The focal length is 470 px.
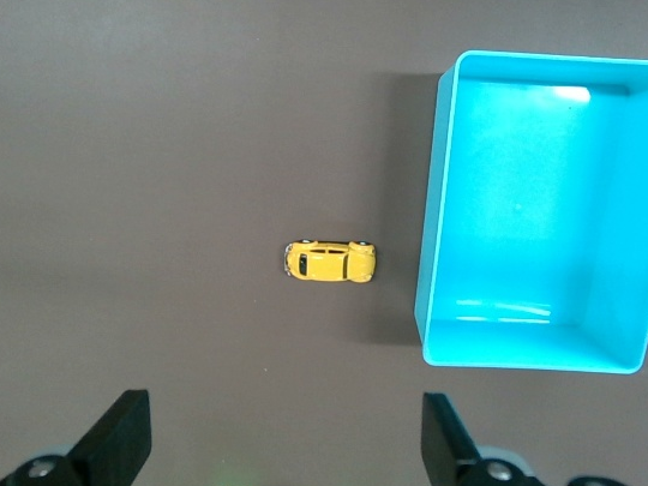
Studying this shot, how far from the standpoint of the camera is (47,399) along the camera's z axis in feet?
2.040

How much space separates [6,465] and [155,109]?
54.0 centimetres

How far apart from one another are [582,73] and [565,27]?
84mm

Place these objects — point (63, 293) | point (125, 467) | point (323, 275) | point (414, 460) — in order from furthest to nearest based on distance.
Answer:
point (414, 460) → point (63, 293) → point (323, 275) → point (125, 467)

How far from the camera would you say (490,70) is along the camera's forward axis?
49.3cm

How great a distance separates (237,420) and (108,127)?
0.409 metres

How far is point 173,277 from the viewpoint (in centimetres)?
58.0

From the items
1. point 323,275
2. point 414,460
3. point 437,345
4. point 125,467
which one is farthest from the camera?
point 414,460

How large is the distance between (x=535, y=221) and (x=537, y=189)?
3.9 centimetres

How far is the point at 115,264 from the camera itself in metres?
0.576

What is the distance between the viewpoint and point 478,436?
2.090ft

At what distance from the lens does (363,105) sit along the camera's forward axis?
20.89 inches

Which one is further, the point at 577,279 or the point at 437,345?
the point at 577,279

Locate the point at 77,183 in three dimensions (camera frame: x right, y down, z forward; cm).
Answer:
(-29.6, -7.2, 55.0)

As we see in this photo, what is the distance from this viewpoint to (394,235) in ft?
1.867

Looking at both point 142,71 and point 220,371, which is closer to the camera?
point 142,71

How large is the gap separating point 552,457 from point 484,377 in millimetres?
163

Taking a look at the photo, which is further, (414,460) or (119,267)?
(414,460)

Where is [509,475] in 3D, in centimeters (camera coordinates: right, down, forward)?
(4.1, 5.1, 10.3)

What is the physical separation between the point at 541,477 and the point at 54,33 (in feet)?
2.757

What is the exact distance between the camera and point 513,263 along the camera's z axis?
1.881 feet

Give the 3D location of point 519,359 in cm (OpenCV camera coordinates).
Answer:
(20.8, 12.4, 49.6)

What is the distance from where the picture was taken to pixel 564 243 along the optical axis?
565mm
